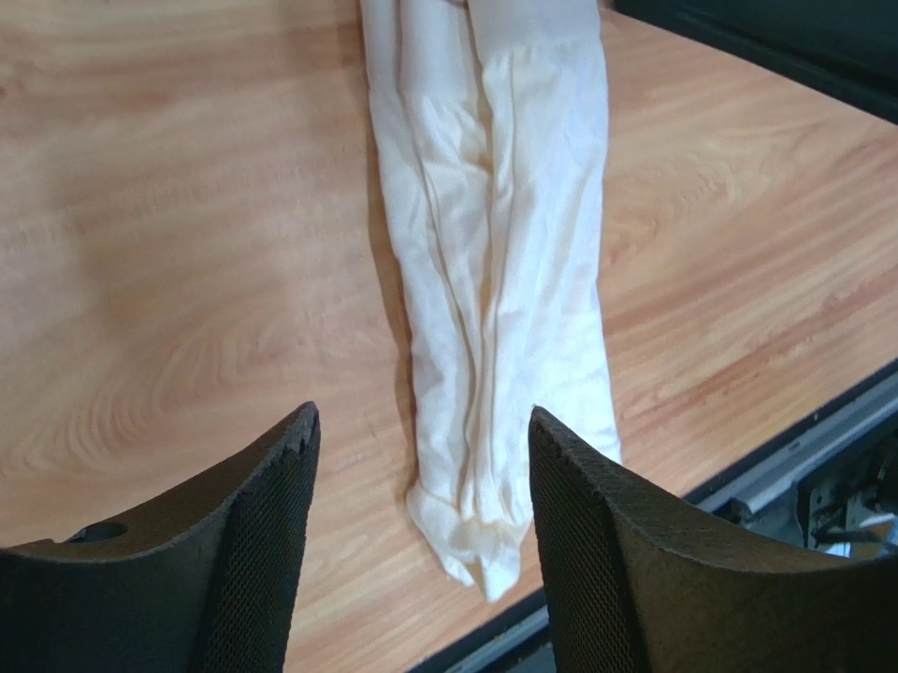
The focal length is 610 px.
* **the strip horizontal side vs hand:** Right
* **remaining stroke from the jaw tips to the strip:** 8 cm
